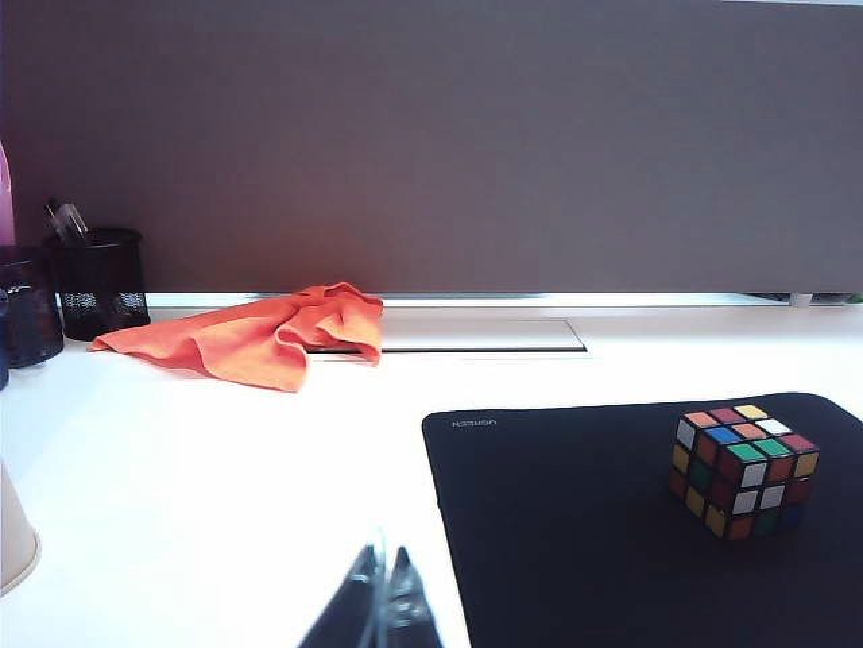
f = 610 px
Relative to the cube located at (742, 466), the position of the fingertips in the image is lower.
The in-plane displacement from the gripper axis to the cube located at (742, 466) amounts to 7 in right and 6 in down.
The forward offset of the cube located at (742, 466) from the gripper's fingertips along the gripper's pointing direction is 8 in.
